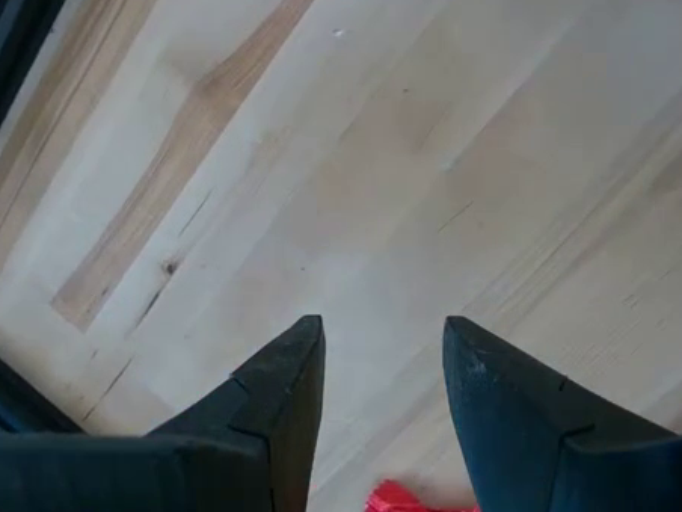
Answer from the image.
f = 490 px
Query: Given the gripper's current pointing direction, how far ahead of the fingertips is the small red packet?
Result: 0.085 metres.
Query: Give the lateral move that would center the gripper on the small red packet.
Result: Right 0.012 metres.
